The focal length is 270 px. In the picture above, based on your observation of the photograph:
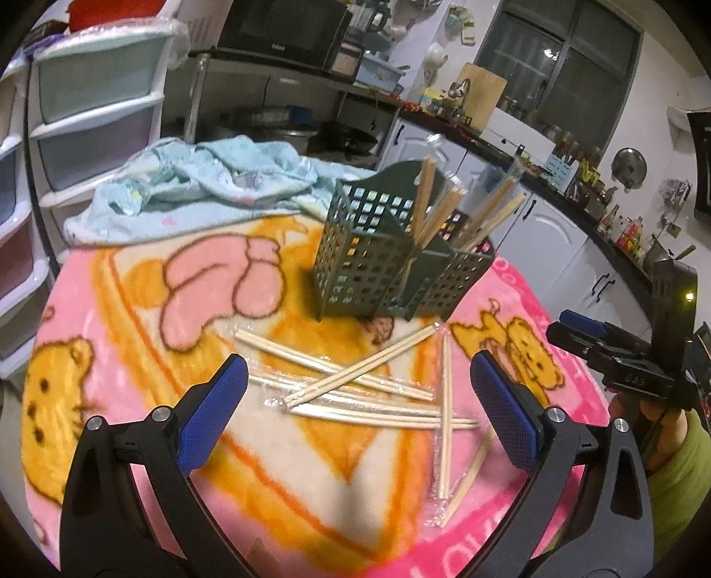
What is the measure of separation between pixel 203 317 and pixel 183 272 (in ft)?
0.22

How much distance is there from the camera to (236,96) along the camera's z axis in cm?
83.2

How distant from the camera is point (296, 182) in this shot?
1.303 ft

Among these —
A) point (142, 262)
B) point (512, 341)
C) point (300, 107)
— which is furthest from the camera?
point (300, 107)

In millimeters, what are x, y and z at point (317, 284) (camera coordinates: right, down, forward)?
(-41, 1, 293)

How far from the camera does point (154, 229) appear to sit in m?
0.27

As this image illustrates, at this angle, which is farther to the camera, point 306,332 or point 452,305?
point 452,305

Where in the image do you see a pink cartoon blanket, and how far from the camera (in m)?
[133, 311], 0.196 m

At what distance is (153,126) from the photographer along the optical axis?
0.44 meters

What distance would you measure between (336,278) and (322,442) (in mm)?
141

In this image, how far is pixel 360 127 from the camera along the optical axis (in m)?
1.44

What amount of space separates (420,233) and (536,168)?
1663 millimetres

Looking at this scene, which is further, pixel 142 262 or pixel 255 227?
pixel 255 227

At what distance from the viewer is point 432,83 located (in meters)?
1.54

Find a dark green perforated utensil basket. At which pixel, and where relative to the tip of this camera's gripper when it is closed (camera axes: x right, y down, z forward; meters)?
(400,271), offset (0.043, -0.046, 0.126)

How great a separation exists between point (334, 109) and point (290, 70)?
36.26 inches

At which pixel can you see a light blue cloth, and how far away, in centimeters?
(195,186), 32.2 centimeters

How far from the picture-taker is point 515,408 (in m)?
0.07

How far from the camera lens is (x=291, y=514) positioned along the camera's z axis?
134 millimetres

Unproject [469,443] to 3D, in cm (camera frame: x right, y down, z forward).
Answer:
(11.1, 15.5, 21.6)
